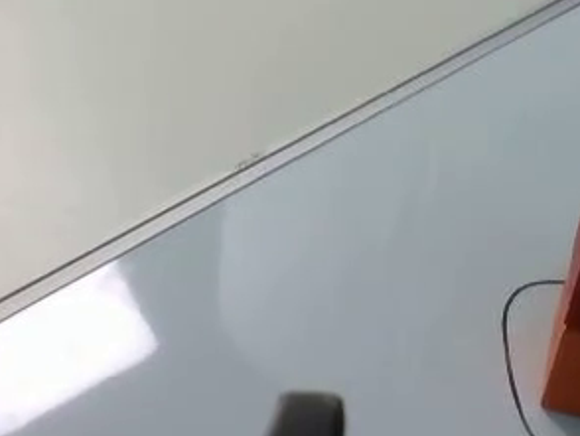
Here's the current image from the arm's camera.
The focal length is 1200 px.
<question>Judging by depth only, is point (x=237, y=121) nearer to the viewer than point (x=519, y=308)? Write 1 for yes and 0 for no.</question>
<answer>0</answer>
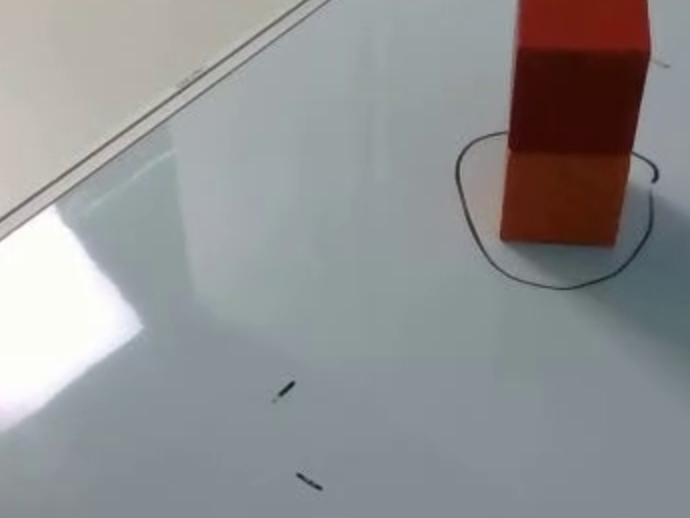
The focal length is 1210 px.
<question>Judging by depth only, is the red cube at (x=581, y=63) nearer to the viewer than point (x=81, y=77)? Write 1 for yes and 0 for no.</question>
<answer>1</answer>
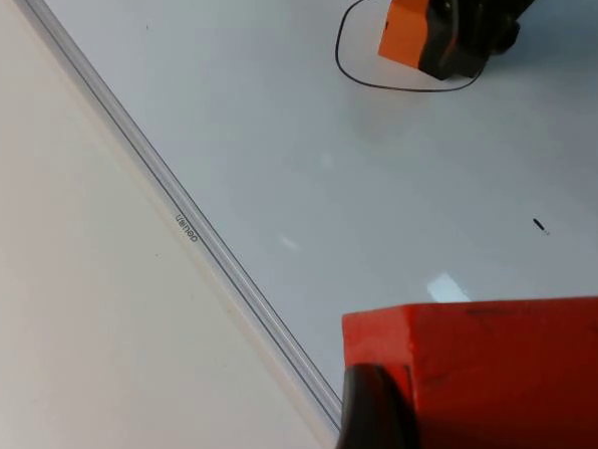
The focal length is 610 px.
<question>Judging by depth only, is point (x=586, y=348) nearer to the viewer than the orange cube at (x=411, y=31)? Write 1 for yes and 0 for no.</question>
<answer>1</answer>
